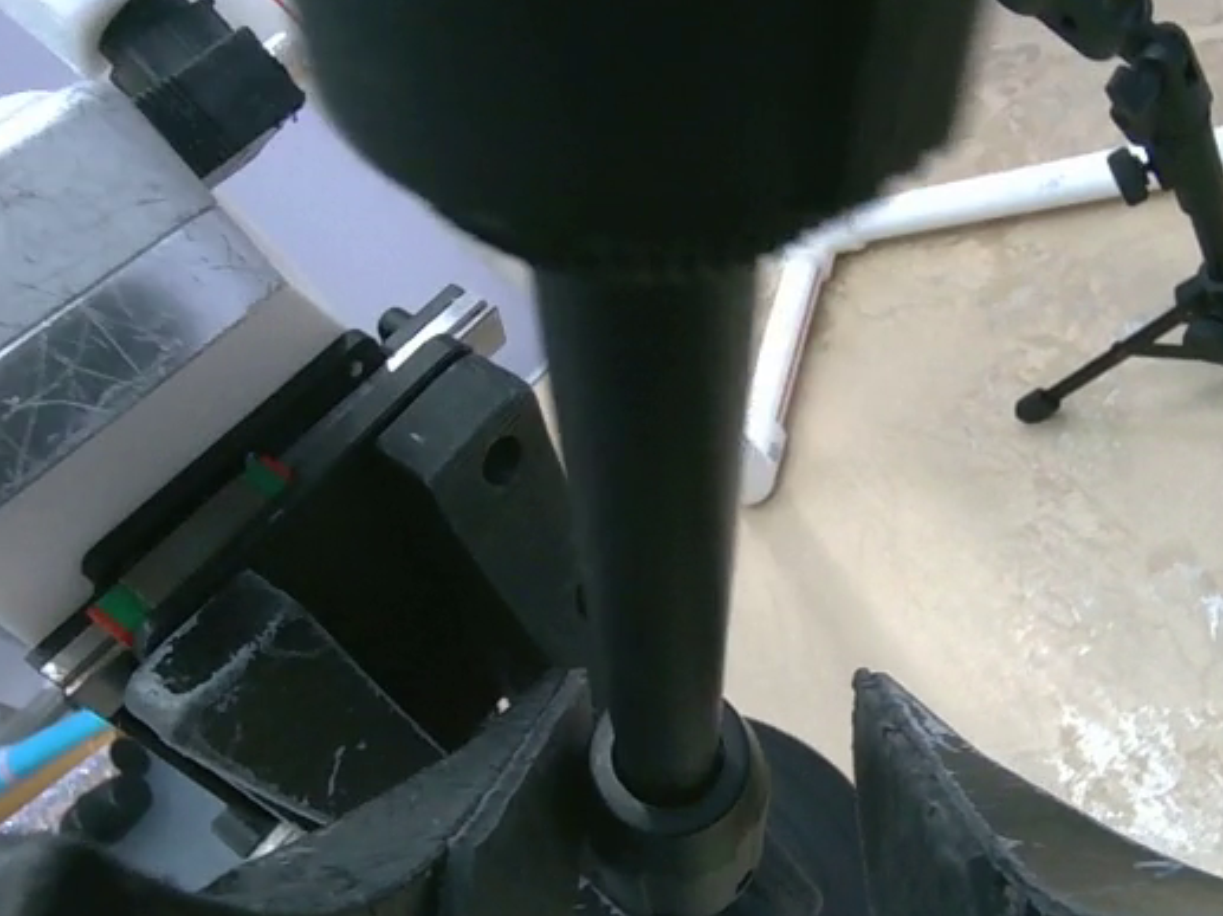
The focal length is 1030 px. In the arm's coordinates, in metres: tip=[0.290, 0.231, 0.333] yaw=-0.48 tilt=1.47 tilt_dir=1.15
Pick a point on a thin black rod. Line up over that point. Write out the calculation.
Thin black rod: at (646, 339)
Spot straight below the gripper: (725, 695)
Gap right in the image ≈ 0.047 m, after correcting for the viewing angle (in raw pixels, the point is left of the landing spot)
Gap up in the image ≈ -0.027 m, after correcting for the viewing angle (in raw pixels, the point is above the landing spot)
Image right, in the arm's axes = (cos(yaw), sin(yaw)) = (cos(-0.48), sin(-0.48)) = (0.887, -0.462)
Image up, in the arm's axes = (-sin(yaw), cos(yaw)) = (0.462, 0.887)
Move = gap right · image right + gap up · image up = 0.047 · (0.887, -0.462) + (-0.027) · (0.462, 0.887) = (0.029, -0.046) m
Goal = tip + move = (0.290, 0.231) + (0.029, -0.046) = (0.319, 0.185) m
Distance to move = √(0.029² + (-0.046)²) = 0.054 m
Already lined up (within 0.02 m)? 0.054 ≥ 0.02, so no
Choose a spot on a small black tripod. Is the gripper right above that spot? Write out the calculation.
Small black tripod: at (1091, 8)
Spot straight below the gripper: (725, 695)
Gap right in the image ≈ 0.083 m
Gap up in the image ≈ 0.267 m
Image right, in the arm's axes = (cos(yaw), sin(yaw)) = (cos(-0.48), sin(-0.48)) = (0.887, -0.462)
Image up, in the arm's axes = (-sin(yaw), cos(yaw)) = (0.462, 0.887)
Move = gap right · image right + gap up · image up = 0.083 · (0.887, -0.462) + 0.267 · (0.462, 0.887) = (0.197, 0.198) m
Goal = tip + move = (0.290, 0.231) + (0.197, 0.198) = (0.487, 0.429) m
Distance to move = √(0.197² + 0.198²) = 0.279 m
Lined up (within 0.02 m)? 0.279 ≥ 0.02, so no
